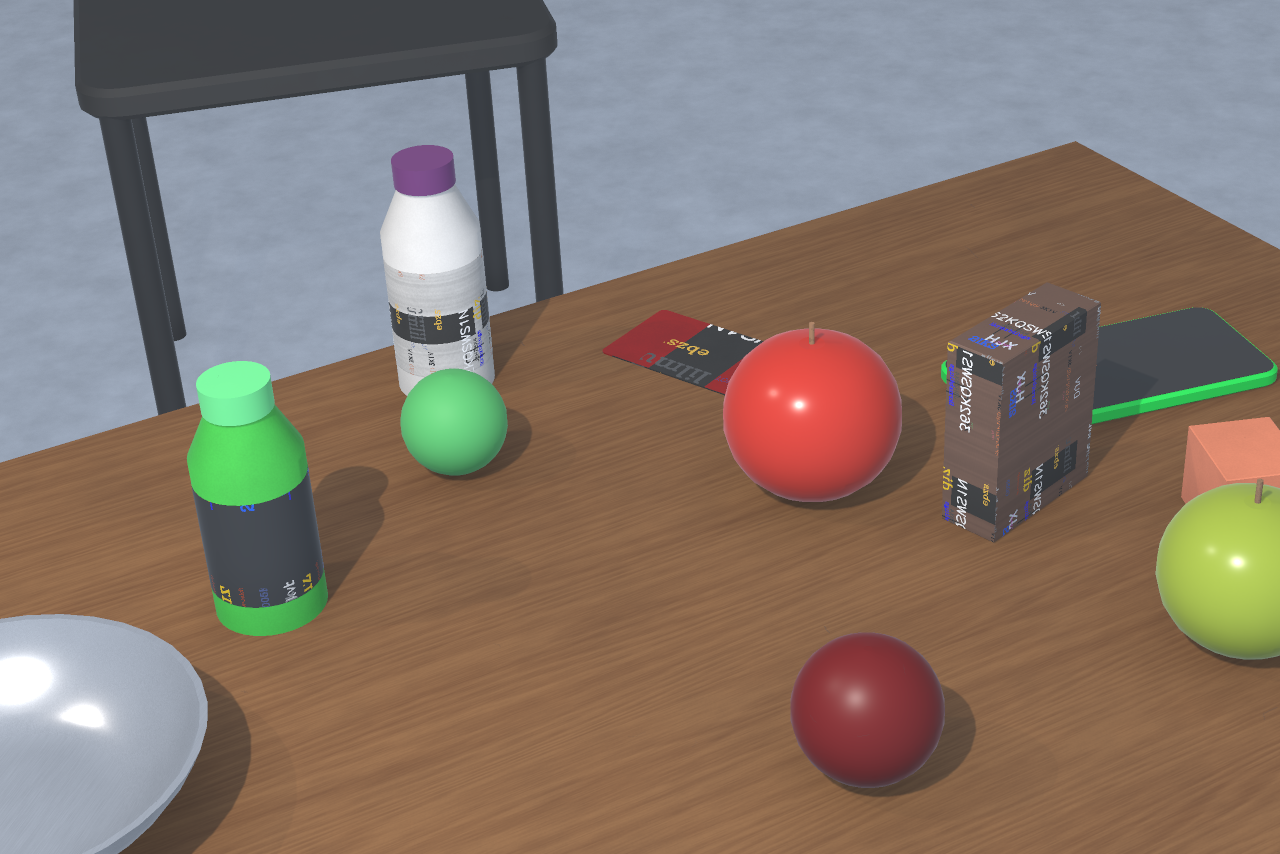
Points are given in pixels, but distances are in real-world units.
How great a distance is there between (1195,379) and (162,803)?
0.54 metres

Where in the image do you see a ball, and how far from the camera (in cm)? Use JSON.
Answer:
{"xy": [454, 422], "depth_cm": 95.2}

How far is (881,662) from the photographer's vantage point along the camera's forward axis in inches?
29.89

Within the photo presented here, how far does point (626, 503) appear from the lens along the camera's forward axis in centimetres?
95.7

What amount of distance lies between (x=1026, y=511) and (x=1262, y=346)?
8.00 inches

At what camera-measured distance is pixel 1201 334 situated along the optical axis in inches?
41.19

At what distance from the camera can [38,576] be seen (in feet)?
3.05

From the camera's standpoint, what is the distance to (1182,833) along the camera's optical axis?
757 millimetres

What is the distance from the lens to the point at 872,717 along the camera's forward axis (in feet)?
2.46

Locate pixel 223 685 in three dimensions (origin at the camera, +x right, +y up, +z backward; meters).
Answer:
(-0.172, -0.106, -0.857)

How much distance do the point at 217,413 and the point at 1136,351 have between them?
0.46 metres

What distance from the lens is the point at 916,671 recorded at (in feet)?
2.50

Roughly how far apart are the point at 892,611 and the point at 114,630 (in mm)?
320

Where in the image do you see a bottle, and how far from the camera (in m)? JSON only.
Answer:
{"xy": [254, 505], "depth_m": 0.850}

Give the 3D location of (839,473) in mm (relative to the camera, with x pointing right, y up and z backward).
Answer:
(88, -20, -914)

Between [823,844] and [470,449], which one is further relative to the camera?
[470,449]

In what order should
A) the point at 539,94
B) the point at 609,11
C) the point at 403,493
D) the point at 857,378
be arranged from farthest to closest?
the point at 609,11, the point at 539,94, the point at 403,493, the point at 857,378

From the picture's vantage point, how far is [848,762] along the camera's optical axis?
2.488 ft

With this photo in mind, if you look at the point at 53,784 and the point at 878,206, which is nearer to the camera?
the point at 53,784
